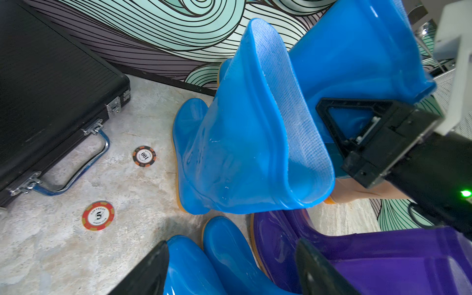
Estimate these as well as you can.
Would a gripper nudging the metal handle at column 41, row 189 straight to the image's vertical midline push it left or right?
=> right
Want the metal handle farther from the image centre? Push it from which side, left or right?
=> right
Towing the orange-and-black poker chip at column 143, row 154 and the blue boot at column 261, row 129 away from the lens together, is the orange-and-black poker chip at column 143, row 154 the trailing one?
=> no
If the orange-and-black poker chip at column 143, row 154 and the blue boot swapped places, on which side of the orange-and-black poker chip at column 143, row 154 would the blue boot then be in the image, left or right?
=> left
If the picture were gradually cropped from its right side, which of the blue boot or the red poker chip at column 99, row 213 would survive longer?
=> the red poker chip
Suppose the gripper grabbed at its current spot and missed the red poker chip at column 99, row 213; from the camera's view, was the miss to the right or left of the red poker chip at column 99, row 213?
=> right
